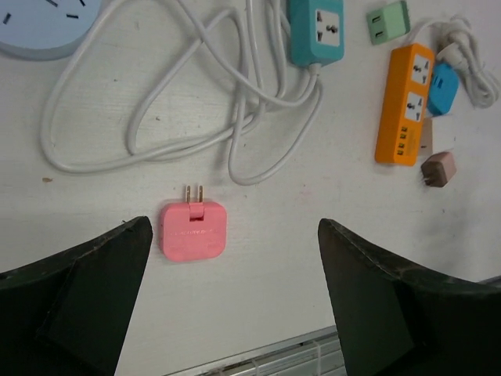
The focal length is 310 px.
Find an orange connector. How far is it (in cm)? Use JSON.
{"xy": [411, 64], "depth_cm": 39.7}
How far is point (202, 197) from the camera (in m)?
0.312
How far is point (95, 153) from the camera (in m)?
0.267
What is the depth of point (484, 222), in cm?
59.6
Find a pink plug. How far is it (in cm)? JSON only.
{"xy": [193, 226], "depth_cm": 29.9}
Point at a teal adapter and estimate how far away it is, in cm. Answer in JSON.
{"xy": [317, 19], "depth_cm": 31.2}
